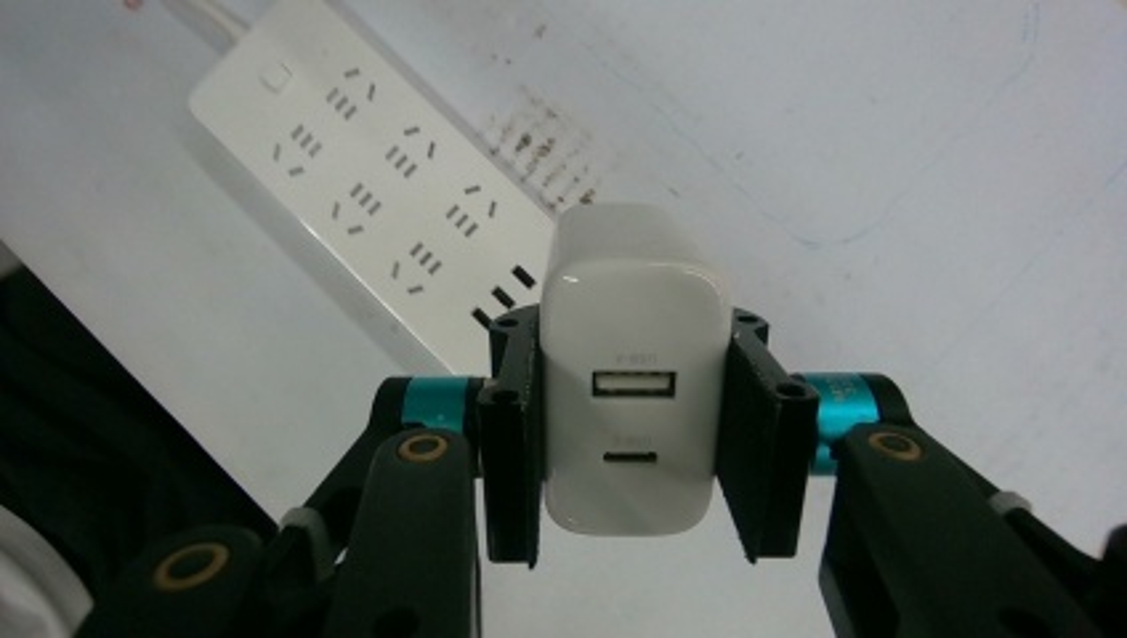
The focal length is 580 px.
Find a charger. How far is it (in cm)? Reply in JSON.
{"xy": [620, 400], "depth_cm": 10.0}
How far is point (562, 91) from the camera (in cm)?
30.6
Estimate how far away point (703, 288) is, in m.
0.092
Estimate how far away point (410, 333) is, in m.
0.308
